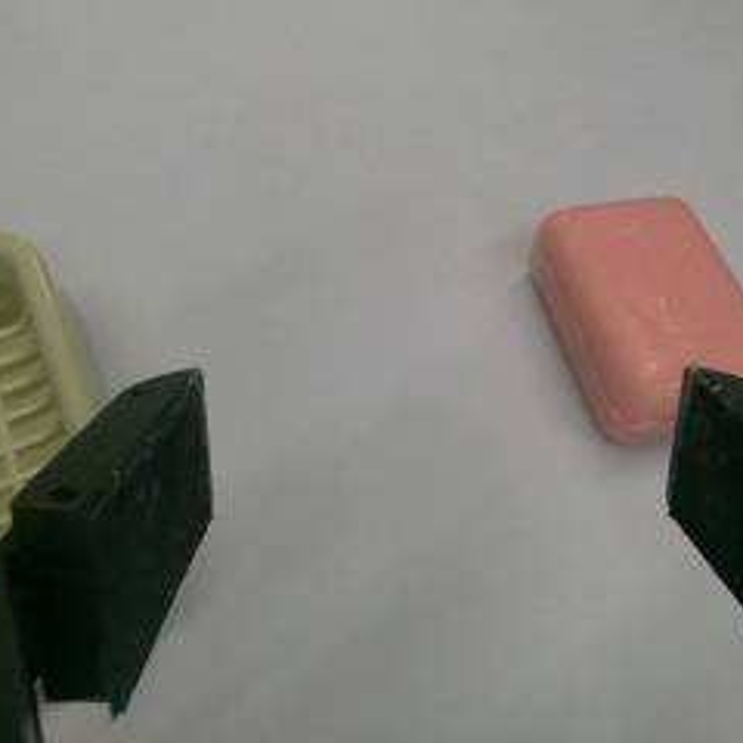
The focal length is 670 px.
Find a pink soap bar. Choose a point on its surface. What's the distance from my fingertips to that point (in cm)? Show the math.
Where the fingertips would meet: at (429, 416), depth ≈ 11.4 cm
Pink soap bar: at (648, 301), depth ≈ 19.7 cm
Forward = object depth − fingertip depth = 19.7 − 11.4 = 8.3 cm
Right of the fingertips ≈ 7.1 cm
Down from the fingertips ≈ -2.8 cm
Total distance = √(forward² + right² + down²) = √(8.3² + 7.1² + (-2.8)²) = 11.3 cm
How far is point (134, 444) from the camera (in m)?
0.077
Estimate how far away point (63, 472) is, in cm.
7.2
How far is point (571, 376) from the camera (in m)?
0.215
